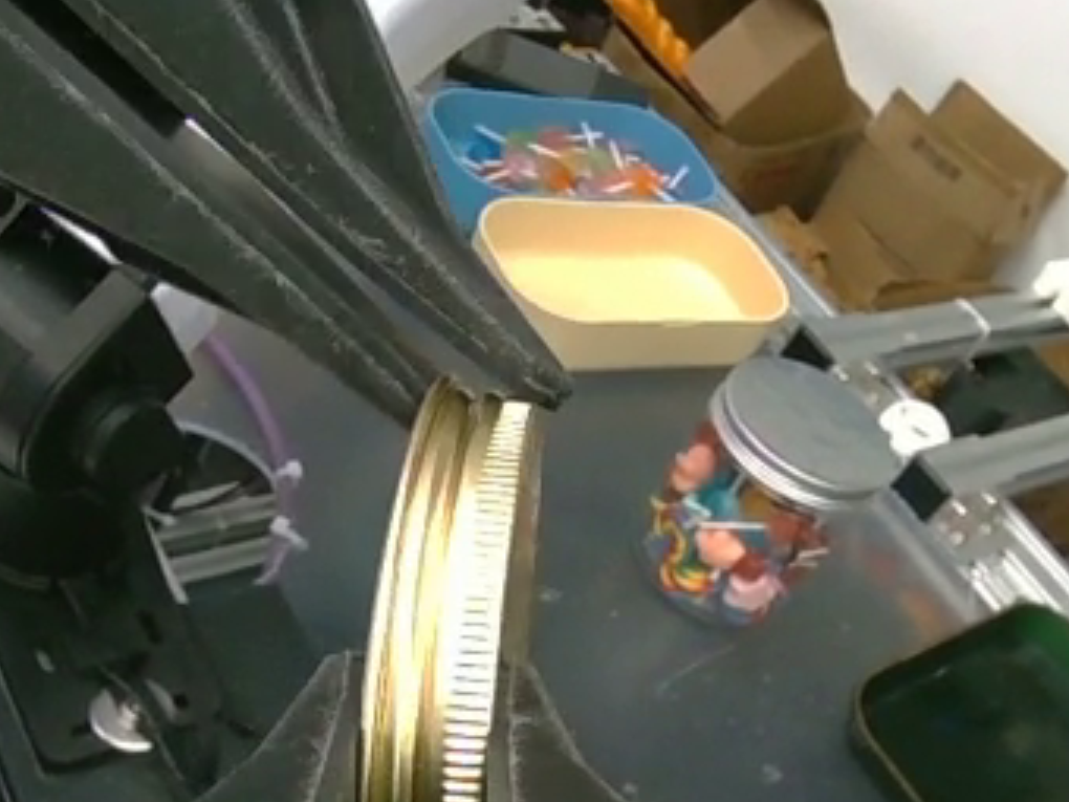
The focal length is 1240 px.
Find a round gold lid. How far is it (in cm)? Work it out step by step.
Pixel: (457, 586)
Edge pixels: (363, 716), (494, 731)
Apparent size = sqrt((494 - 363)^2 + (731 - 716)^2) = 132 px
Actual size ≈ 1.3 cm
Distance = focal length * actual size / apparent size = 1240 * 1.3 / 132 = 12.2 cm
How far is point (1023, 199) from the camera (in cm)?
203.8
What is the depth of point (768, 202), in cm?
226.1
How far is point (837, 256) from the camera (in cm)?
224.0
